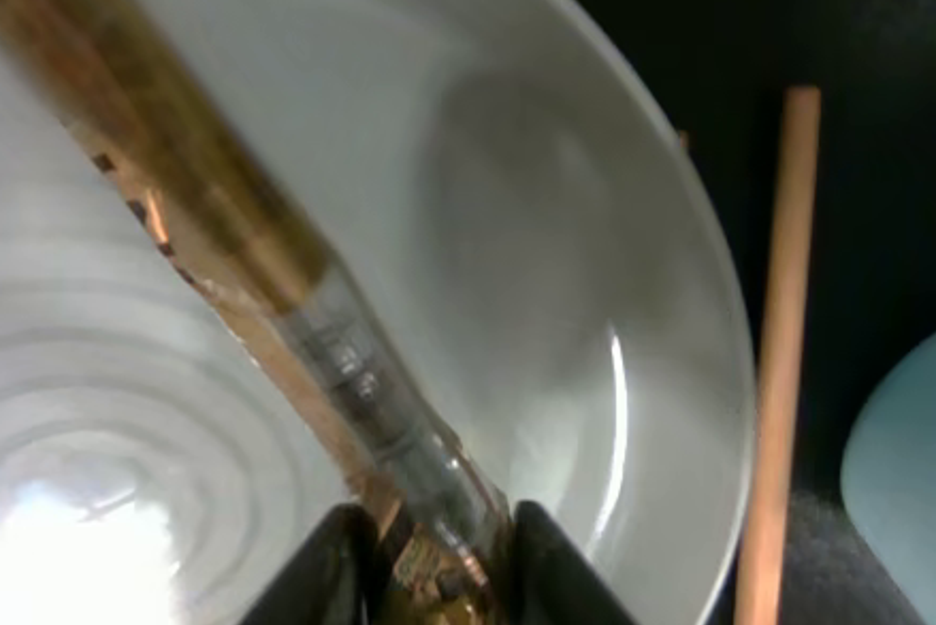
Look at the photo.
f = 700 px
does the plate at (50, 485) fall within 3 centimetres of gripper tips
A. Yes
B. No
B.
